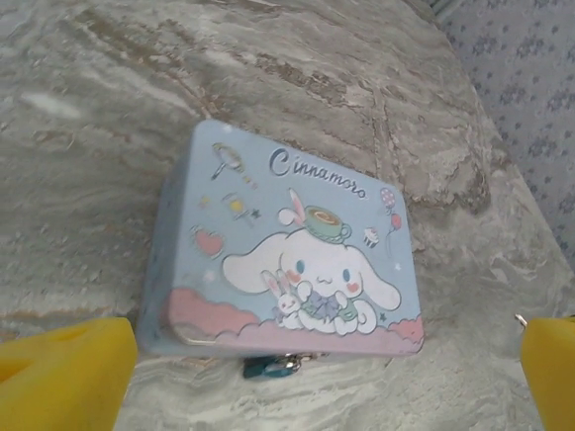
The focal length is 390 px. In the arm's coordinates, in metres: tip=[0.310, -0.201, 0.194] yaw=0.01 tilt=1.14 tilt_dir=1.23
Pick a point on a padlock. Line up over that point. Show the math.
Padlock: pixel (269, 365)
Spot straight below the gripper: (136, 398)
Offset right in the picture ~ 0.066 m
Offset up in the picture ~ 0.020 m
Picture right, in the arm's axes = (cos(yaw), sin(yaw)) = (cos(0.01), sin(0.01)) = (1.000, 0.010)
Picture up, in the arm's axes = (-sin(yaw), cos(yaw)) = (-0.010, 1.000)
Move = offset right * picture right + offset up * picture up = 0.066 * (1.000, 0.010) + 0.020 * (-0.010, 1.000) = (0.066, 0.021) m
Goal = tip + move = (0.310, -0.201) + (0.066, 0.021) = (0.376, -0.180) m
Distance to move = sqrt(0.066**2 + 0.021**2) = 0.069 m
Lined up before the move (within 0.02 m)? 0.069 >= 0.02, so no
